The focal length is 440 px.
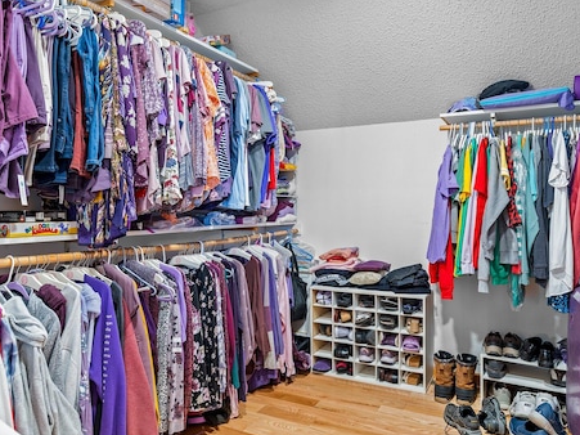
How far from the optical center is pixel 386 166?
3.34 metres

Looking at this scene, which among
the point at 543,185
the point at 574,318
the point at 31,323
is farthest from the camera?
the point at 543,185

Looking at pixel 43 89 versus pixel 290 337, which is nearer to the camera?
pixel 43 89

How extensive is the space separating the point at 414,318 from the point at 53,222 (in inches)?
86.8

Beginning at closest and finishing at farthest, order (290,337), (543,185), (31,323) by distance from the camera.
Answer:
(31,323) → (543,185) → (290,337)

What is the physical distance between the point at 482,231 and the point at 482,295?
62 cm

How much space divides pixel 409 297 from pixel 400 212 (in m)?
0.68

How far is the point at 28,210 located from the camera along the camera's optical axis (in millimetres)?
2002

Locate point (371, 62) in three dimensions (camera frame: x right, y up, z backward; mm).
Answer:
(542, 1038, -2954)

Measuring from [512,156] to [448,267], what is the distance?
2.55 ft

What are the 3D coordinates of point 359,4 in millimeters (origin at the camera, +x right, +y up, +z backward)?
(422, 1296, -2676)

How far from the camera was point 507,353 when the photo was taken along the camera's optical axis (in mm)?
2723

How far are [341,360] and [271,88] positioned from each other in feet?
6.57

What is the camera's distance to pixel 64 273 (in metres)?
1.90

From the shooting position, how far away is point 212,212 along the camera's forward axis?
281 centimetres

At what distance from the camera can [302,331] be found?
3427 millimetres

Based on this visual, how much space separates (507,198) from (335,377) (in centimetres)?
165

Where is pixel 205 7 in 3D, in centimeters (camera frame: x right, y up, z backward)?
(-58, 144, -300)

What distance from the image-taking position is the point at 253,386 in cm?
289

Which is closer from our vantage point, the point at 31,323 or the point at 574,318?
the point at 31,323

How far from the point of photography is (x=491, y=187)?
2.65 metres

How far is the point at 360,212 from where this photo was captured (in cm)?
345

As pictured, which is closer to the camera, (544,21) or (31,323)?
(31,323)
